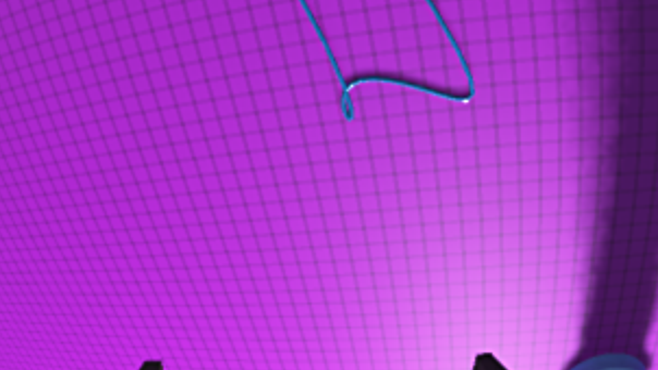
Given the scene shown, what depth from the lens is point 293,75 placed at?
1.214 feet

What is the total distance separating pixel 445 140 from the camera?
0.376m

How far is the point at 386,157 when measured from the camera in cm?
39.0

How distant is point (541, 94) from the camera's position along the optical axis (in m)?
0.347

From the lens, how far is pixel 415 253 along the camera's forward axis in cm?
42.7

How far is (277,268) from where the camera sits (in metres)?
0.457

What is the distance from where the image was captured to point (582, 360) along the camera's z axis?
456mm

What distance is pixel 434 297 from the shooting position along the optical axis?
0.446 meters

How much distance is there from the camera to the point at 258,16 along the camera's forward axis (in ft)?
1.156
